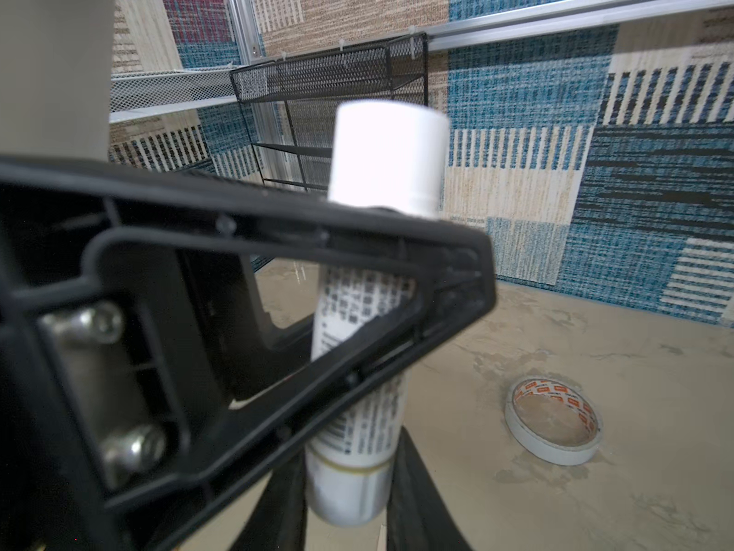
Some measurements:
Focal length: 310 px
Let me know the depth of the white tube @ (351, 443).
0.072m

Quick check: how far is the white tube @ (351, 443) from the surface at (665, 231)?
0.609m

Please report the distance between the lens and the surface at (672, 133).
0.429m

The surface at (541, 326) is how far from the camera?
0.498m

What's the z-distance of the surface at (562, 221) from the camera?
0.540m

